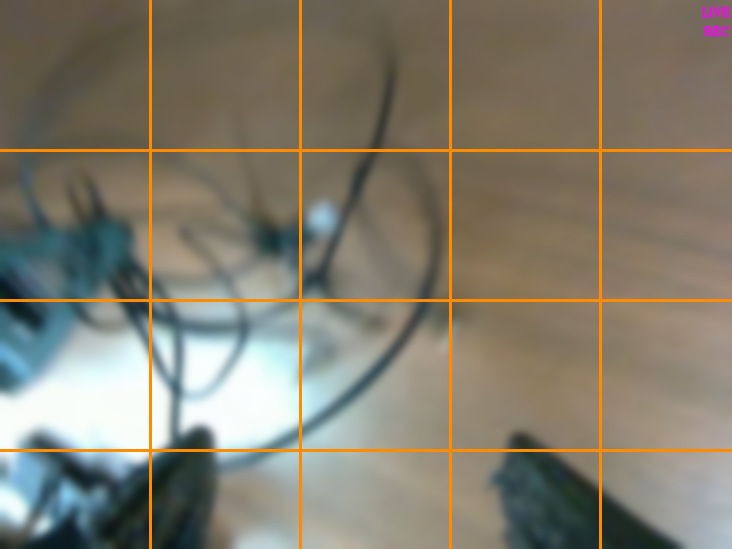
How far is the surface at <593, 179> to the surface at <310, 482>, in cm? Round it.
29 cm

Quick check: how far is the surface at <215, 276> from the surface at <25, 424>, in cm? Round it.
37 cm

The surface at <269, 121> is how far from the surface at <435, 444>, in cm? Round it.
28 cm

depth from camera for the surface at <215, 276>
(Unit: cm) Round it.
43 cm

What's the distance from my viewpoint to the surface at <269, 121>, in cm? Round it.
40 cm

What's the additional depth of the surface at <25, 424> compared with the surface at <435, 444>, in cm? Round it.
27 cm

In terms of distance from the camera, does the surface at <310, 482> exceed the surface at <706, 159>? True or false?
true

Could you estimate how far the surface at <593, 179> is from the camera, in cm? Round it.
28 cm

